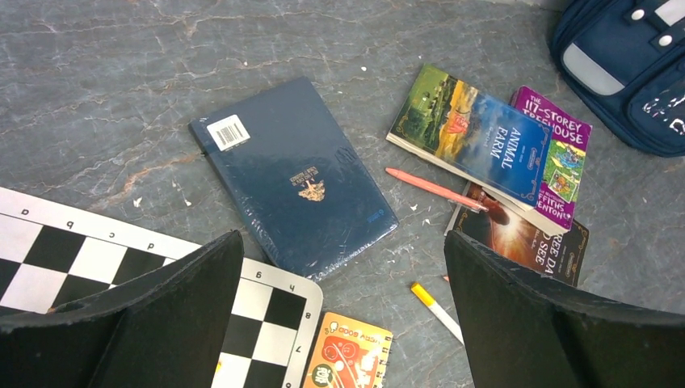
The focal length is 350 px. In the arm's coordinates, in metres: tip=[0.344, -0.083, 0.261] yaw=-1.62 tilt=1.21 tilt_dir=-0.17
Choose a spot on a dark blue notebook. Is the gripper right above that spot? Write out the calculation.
Dark blue notebook: pixel (295, 179)
Spot straight below the gripper: (279, 278)
Error right in the image ~ 0.011 m
Error up in the image ~ 0.108 m
Image right, in the arm's axes = (cos(yaw), sin(yaw)) = (cos(-1.62), sin(-1.62)) = (-0.049, -0.999)
Image up, in the arm's axes = (-sin(yaw), cos(yaw)) = (0.999, -0.049)
Move = error right * image right + error up * image up = 0.011 * (-0.049, -0.999) + 0.108 * (0.999, -0.049) = (0.107, -0.016) m
Target = tip + move = (0.344, -0.083) + (0.107, -0.016) = (0.451, -0.099) m
Length of the move = sqrt(0.107**2 + (-0.016)**2) = 0.108 m
Lined up (within 0.02 m)? 0.108 >= 0.02, so no
